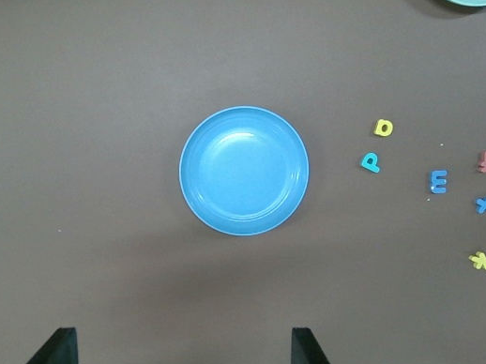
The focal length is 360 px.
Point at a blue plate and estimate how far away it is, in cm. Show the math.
Location: (244, 170)
Edge pixels: (179, 170), (308, 170)
Span in the image = 308 − 179 = 129 px
Actual span ≈ 19.6 cm
Depth = focal length × actual span / span in the image = 360 × 19.6 / 129 = 54.7 cm
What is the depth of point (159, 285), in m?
0.608
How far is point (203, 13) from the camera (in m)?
0.544
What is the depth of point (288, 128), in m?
0.546
